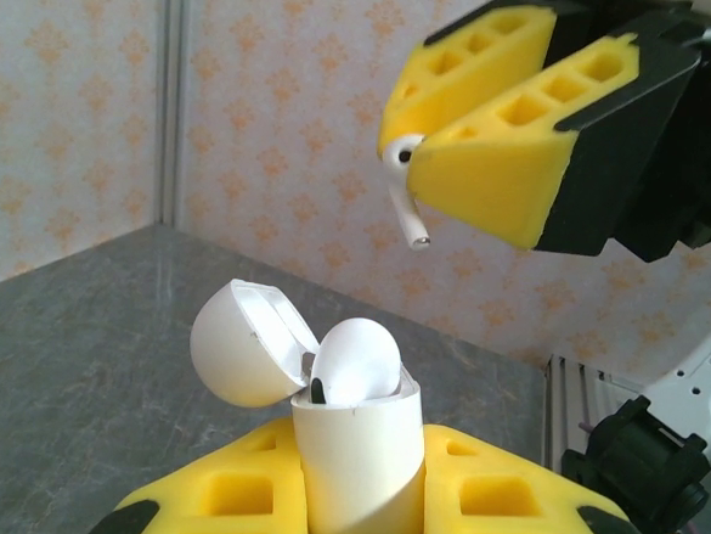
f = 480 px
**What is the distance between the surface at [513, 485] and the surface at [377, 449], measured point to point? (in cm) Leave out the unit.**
2

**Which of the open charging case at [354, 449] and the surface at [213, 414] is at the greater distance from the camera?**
surface at [213, 414]

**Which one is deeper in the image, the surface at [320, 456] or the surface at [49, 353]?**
surface at [49, 353]

